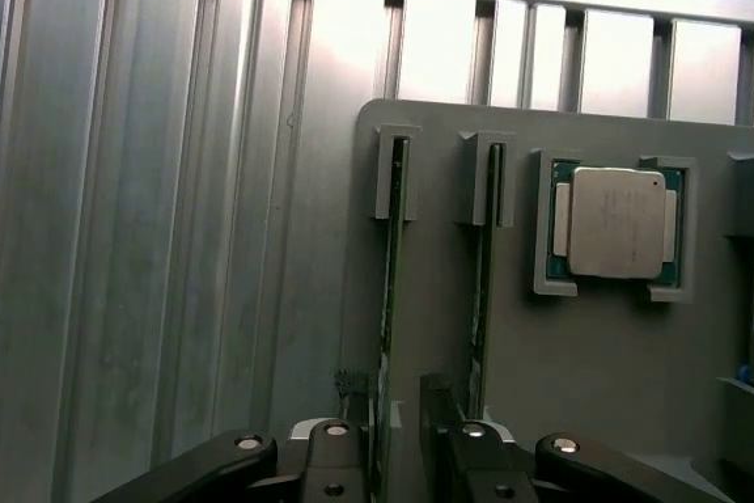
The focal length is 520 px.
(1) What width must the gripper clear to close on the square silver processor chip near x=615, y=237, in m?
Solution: 0.038 m
